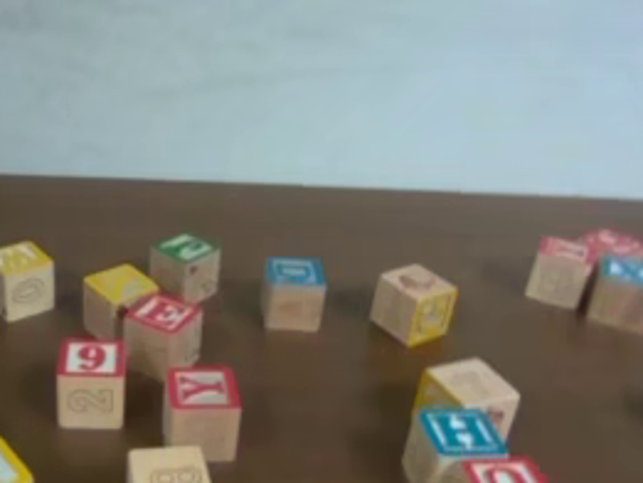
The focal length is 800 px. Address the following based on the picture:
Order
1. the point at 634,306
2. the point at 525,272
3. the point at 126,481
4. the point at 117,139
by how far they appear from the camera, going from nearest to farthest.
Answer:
the point at 126,481
the point at 634,306
the point at 525,272
the point at 117,139

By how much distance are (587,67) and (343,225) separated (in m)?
0.213

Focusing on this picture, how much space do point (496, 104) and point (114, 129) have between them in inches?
11.19

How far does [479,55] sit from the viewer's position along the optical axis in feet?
2.033

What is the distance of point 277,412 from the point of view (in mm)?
389

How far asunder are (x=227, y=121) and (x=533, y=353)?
275mm

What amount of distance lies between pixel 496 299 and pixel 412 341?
0.087 m

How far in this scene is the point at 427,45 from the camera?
608 mm

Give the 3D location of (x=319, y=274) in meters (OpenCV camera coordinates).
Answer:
(-0.003, 0.019, 0.453)

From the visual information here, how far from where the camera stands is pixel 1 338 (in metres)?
0.406

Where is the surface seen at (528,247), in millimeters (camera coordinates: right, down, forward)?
(138, 6, 596)

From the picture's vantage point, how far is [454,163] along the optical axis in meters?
0.657

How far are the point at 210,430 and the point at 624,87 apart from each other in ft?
1.479

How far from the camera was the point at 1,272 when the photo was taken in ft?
1.346

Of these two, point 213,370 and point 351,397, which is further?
point 351,397

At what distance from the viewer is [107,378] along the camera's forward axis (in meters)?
0.345

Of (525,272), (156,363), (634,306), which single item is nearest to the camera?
(156,363)

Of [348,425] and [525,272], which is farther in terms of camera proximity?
[525,272]

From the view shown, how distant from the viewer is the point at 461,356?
0.460 m

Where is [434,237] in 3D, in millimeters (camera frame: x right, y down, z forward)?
(75, -2, 589)

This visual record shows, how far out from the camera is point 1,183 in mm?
578

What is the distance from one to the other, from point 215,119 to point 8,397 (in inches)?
11.87

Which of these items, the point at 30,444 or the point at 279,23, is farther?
the point at 279,23
